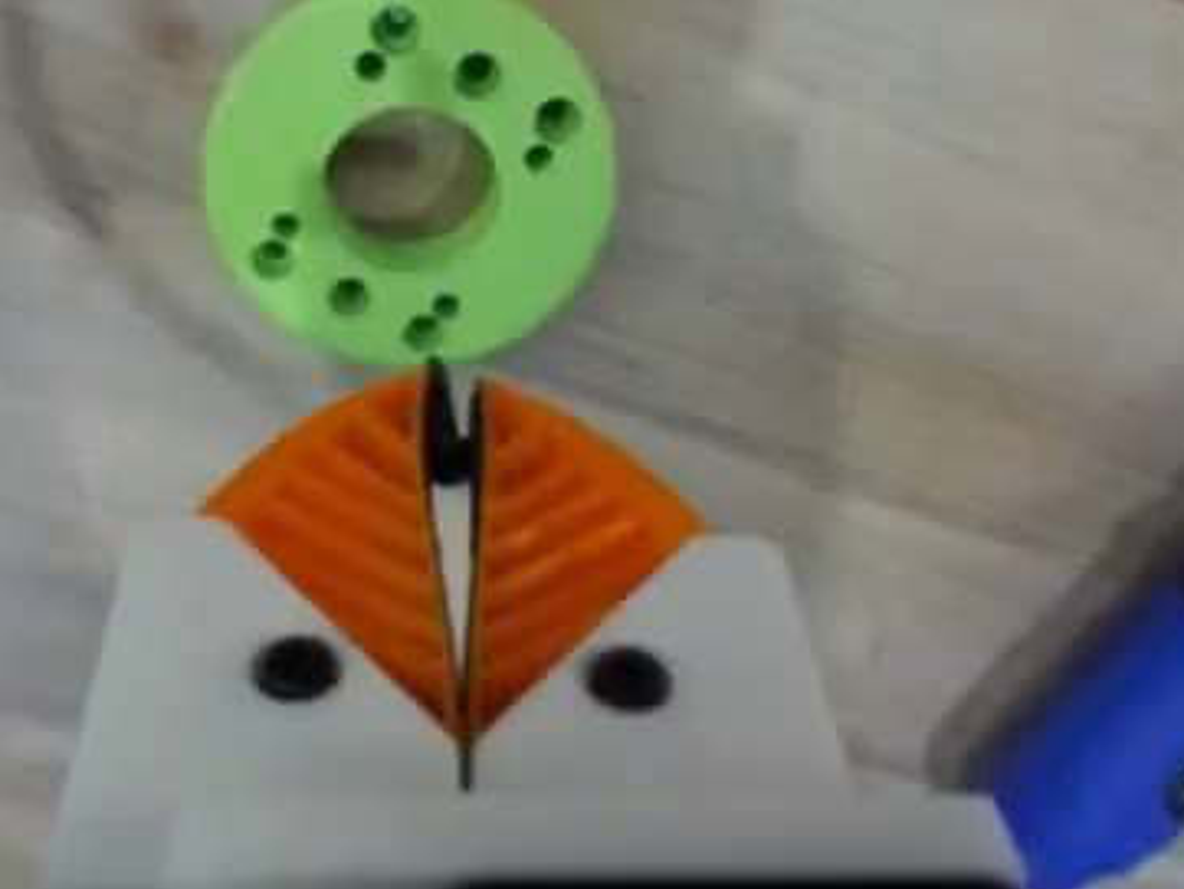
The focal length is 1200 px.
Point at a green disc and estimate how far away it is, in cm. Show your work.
Location: (411, 47)
Edges: (208, 184), (613, 143)
Size in the image = sqrt((613 - 208)^2 + (184 - 143)^2) = 407 px
True size ≈ 8.5 cm
Depth = focal length * true size / size in the image = 1200 * 8.5 / 407 = 25.1 cm
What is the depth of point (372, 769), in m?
0.127
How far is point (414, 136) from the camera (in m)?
0.267
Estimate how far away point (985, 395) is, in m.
0.305
